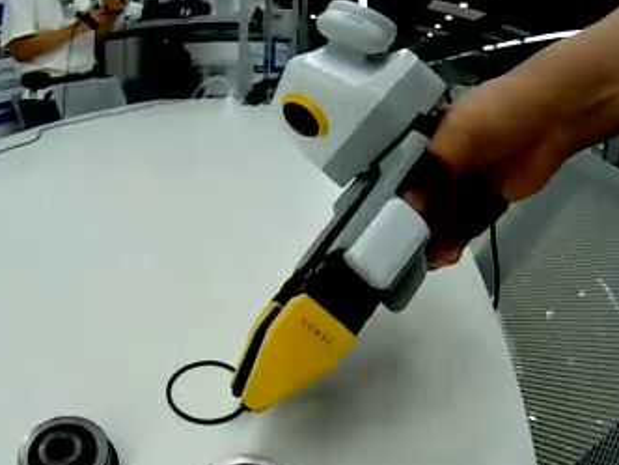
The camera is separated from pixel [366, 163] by 7.8 inches.
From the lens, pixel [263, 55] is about 112.7 inches away.
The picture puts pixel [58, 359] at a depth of 7.2 inches.
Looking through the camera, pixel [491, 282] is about 13.3 inches away.
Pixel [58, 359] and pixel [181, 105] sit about 54.5 inches from each other.
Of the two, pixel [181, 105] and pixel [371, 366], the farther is pixel [181, 105].
